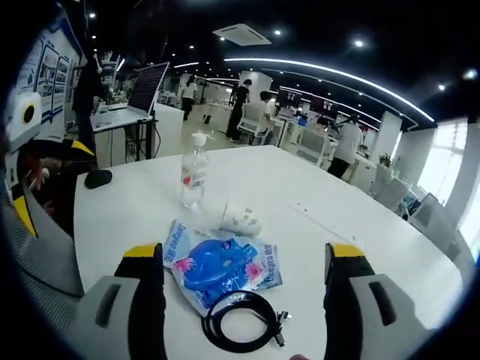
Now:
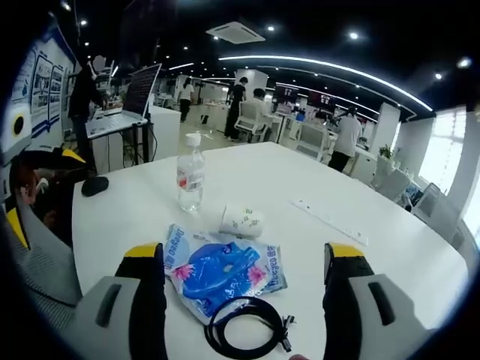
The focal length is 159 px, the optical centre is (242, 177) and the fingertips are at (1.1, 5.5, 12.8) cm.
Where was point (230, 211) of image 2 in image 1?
[231, 209]
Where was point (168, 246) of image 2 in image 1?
[169, 240]
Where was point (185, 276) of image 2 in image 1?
[186, 269]
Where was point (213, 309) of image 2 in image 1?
[211, 301]
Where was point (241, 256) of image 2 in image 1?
[240, 252]
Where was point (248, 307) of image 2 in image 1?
[244, 301]
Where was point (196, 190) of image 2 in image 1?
[199, 188]
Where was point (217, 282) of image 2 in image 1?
[216, 275]
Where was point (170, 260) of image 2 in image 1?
[171, 253]
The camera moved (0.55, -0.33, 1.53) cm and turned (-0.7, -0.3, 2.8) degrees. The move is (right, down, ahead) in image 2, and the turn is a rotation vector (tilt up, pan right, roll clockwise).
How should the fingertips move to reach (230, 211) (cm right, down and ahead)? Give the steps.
Match in image 1: (231, 209)
Lens distortion: small
Corrected for the turn = (231, 209) rotated by (0.7, 0.3, -2.8) degrees = (233, 207)
Disparity in y = 207 - 211 = -4 px, too small to triangulate
Depth by eye: about 29.6 cm
Right of the camera: about -2.3 cm
Down from the camera: about 6.5 cm
From the fingertips = (right, down, depth) - fingertips = (-2.3, 6.5, 29.6) - (1.1, 5.5, 12.8) = (-3.4, 1.0, 16.8) cm
If I closed now, would that point be between the fingertips? no
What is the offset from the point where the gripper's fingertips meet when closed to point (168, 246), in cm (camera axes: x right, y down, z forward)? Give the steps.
Match in image 1: (169, 240)
Lens distortion: too large to triangulate
Depth by eye: about 24.4 cm
Right of the camera: about -13.4 cm
Down from the camera: about 12.5 cm
From the fingertips = (right, down, depth) - fingertips = (-13.4, 12.5, 24.4) - (1.1, 5.5, 12.8) = (-14.5, 7.0, 11.6) cm
If I closed now, would that point be between the fingertips? no
